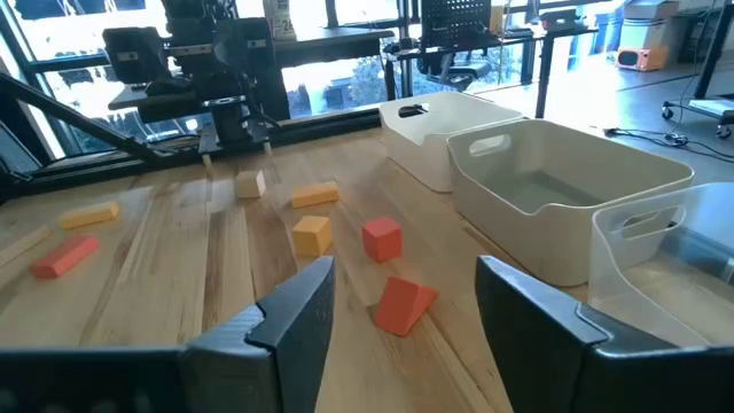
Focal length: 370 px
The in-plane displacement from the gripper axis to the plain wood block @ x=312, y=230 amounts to 7 cm left and 10 cm down.
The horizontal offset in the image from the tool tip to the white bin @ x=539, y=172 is 20 cm right.
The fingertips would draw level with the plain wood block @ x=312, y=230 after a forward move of 24 cm.
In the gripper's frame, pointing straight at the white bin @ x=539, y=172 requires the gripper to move down.
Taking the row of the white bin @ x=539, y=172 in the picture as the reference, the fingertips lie below it.
